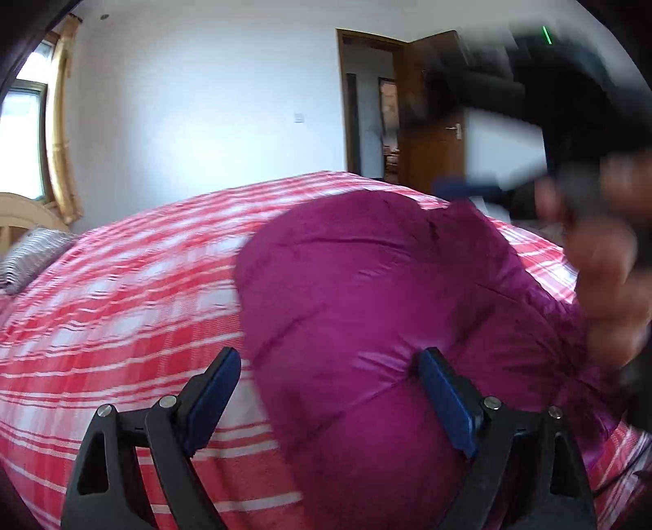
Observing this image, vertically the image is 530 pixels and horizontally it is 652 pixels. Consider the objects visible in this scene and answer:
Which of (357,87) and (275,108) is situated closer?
(275,108)

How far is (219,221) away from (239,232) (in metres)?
0.155

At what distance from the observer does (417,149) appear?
2.212 m

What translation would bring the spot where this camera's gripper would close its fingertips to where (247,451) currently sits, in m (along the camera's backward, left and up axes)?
(-0.010, 0.056, -0.085)

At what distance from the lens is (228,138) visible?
1756mm

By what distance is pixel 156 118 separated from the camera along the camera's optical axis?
4.556 ft

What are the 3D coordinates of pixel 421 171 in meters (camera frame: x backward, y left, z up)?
(-2.292, -0.969, 1.131)

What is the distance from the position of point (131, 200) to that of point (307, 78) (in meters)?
1.897

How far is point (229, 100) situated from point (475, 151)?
83.68 inches

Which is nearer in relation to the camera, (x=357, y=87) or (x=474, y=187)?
(x=474, y=187)

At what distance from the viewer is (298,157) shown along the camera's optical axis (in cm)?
207.7

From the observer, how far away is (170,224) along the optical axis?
0.708m

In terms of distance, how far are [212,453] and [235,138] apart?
2230 mm

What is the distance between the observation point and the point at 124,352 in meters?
0.225

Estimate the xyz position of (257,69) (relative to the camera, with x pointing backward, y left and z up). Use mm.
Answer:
(-1525, 601, 1815)

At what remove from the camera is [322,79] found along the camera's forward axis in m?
1.757

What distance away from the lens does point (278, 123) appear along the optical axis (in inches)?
73.21

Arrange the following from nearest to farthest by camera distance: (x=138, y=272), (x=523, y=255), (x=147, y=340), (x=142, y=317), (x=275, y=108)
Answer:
(x=147, y=340)
(x=142, y=317)
(x=523, y=255)
(x=138, y=272)
(x=275, y=108)

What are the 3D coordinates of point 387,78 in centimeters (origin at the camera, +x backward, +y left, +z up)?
(-319.5, -104.2, 350.6)

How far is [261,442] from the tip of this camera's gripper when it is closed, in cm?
9.4

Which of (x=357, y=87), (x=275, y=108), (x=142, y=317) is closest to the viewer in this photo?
(x=142, y=317)

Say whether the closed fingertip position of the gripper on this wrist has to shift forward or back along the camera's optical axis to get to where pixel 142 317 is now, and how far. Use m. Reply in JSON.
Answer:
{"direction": "forward", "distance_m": 0.156}

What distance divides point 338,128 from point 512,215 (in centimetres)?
241.2

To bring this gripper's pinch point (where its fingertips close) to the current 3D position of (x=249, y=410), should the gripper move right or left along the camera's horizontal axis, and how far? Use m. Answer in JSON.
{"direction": "left", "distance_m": 0.061}

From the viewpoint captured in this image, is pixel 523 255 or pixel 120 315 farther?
pixel 523 255

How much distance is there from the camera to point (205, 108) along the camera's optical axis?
60.81 inches

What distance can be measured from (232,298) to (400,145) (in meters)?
2.790
